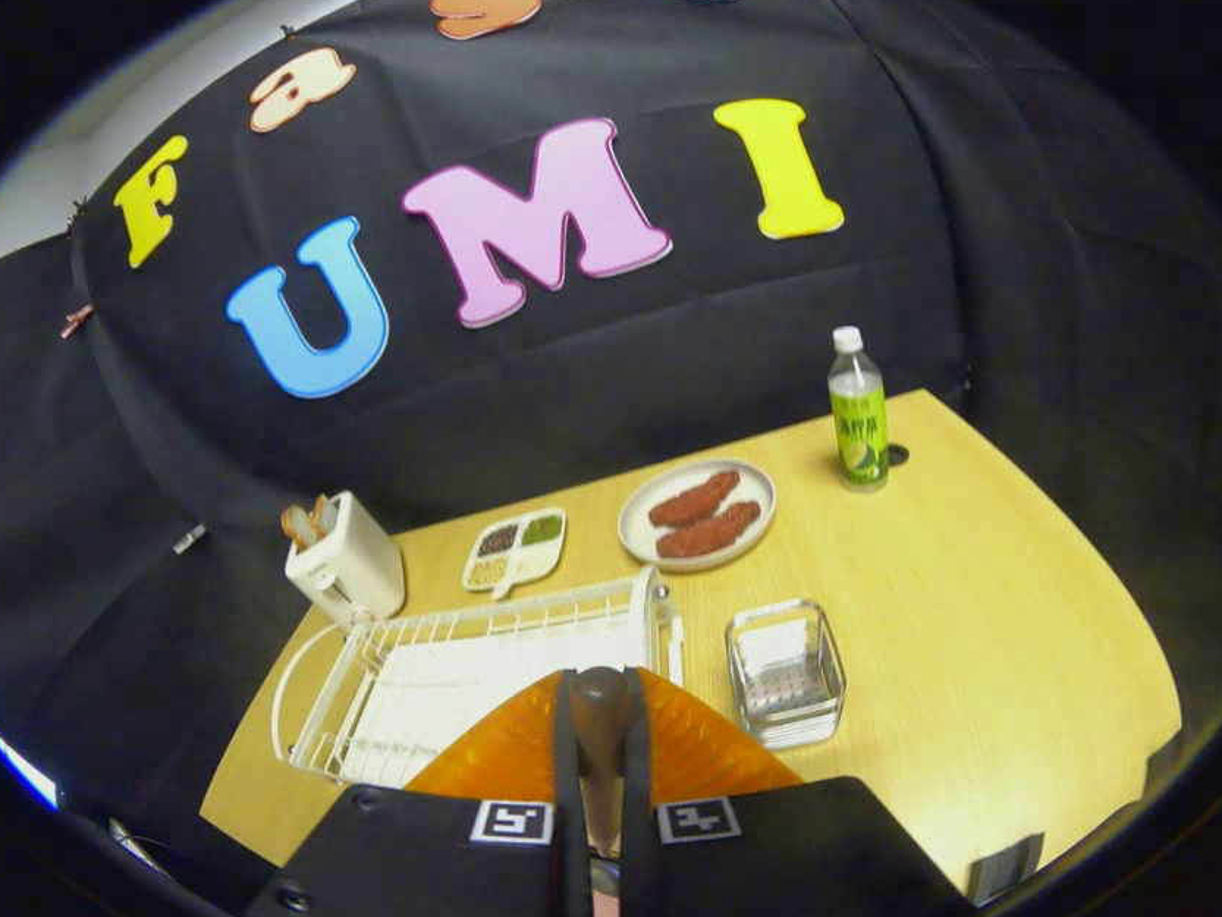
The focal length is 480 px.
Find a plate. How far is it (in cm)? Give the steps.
Position in the image: (681, 479)
Edge pixels: (623, 541), (774, 491)
Size in pixels = √((774 - 623)² + (541 - 491)²) = 159 px
Actual size ≈ 19.9 cm
Depth = focal length × actual size / size in pixels = 480 × 19.9 / 159 = 60.1 cm
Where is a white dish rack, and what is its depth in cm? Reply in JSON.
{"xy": [426, 672], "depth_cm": 50.2}
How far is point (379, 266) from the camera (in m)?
0.64
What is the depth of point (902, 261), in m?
0.64
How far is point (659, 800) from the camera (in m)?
0.07
